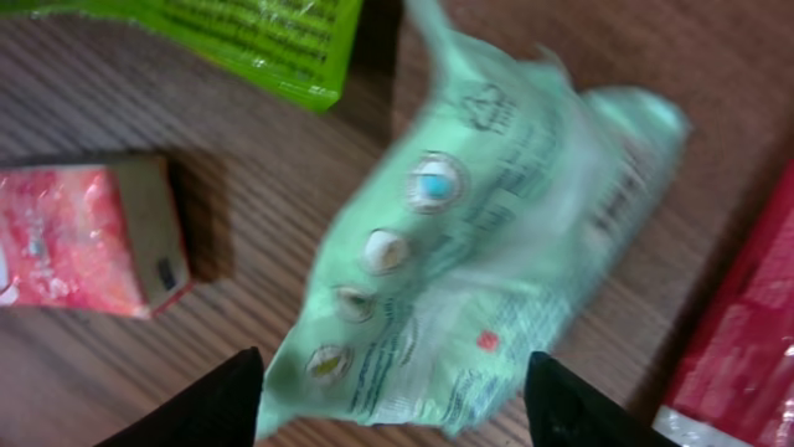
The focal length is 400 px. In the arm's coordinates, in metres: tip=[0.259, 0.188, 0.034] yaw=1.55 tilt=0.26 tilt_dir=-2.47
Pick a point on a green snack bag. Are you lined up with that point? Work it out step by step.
Green snack bag: at (279, 41)
Spot straight below the gripper: (416, 292)
Error right in the image ≈ -0.035 m
Error up in the image ≈ 0.077 m
Image right, in the arm's axes = (cos(yaw), sin(yaw)) = (cos(1.55), sin(1.55)) = (0.021, 1.000)
Image up, in the arm's axes = (-sin(yaw), cos(yaw)) = (-1.000, 0.021)
Move = error right · image right + error up · image up = -0.035 · (0.021, 1.000) + 0.077 · (-1.000, 0.021) = (-0.078, -0.033) m
New position = tip + move = (0.259, 0.188) + (-0.078, -0.033) = (0.181, 0.155) m
Distance to move = √((-0.078)² + (-0.033)²) = 0.085 m
Lined up (within 0.02 m)? 0.085 ≥ 0.02, so no
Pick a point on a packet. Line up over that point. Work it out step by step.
Packet: at (552, 209)
Spot straight below the gripper: (416, 292)
Error right in the image ≈ 0.038 m
Error up in the image ≈ 0.035 m
Image right, in the arm's axes = (cos(yaw), sin(yaw)) = (cos(1.55), sin(1.55)) = (0.021, 1.000)
Image up, in the arm's axes = (-sin(yaw), cos(yaw)) = (-1.000, 0.021)
Move = error right · image right + error up · image up = 0.038 · (0.021, 1.000) + 0.035 · (-1.000, 0.021) = (-0.034, 0.039) m
New position = tip + move = (0.259, 0.188) + (-0.034, 0.039) = (0.225, 0.227) m
Distance to move = √((-0.034)² + 0.039²) = 0.052 m
Lined up already (within 0.02 m)? 0.052 ≥ 0.02, so no
